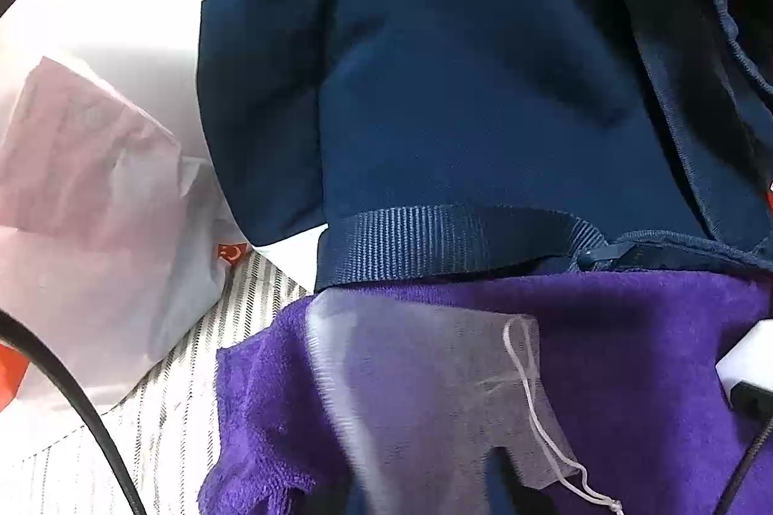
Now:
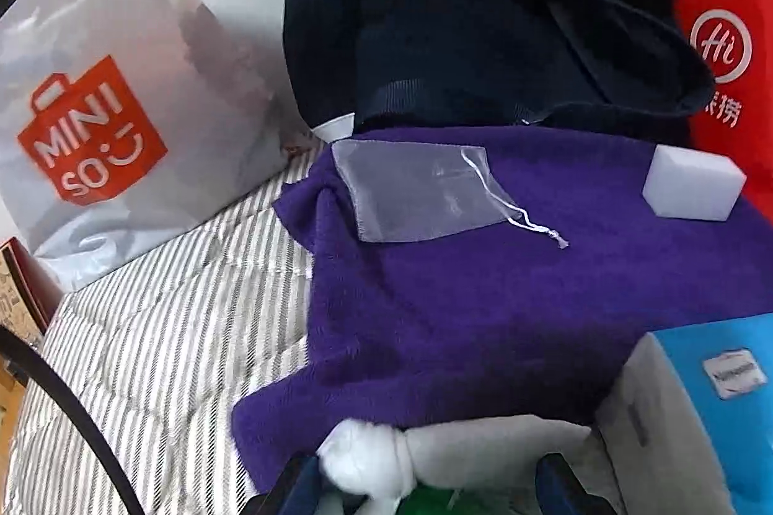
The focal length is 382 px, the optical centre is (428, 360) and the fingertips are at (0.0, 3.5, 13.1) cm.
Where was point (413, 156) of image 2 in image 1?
[429, 338]
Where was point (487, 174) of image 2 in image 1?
[536, 382]
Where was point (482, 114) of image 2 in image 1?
[532, 251]
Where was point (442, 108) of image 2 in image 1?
[473, 242]
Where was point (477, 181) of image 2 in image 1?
[521, 399]
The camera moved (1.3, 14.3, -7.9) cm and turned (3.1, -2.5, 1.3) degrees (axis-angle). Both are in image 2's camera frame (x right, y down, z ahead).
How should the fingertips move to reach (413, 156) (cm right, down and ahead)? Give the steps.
Same point in image 1: (429, 338)
Lens distortion: too large to triangulate
Depth ≈ 22.8 cm
Right of the camera ≈ -1.0 cm
Down from the camera ≈ -13.6 cm
From the fingertips = (right, down, depth) − fingertips = (-1.0, -13.6, 22.8) − (0.0, 3.5, 13.1) = (-1.0, -17.1, 9.7) cm
Would closing now pinch that exact spot? no
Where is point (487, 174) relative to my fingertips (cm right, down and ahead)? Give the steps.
Same point in image 1: (536, 382)
Lens distortion: too large to triangulate
Depth ≈ 23.5 cm
Right of the camera ≈ 4.0 cm
Down from the camera ≈ -12.7 cm
From the fingertips = (right, down, depth) − fingertips = (4.0, -12.7, 23.5) − (0.0, 3.5, 13.1) = (4.0, -16.2, 10.4) cm
Would closing now pinch that exact spot? no
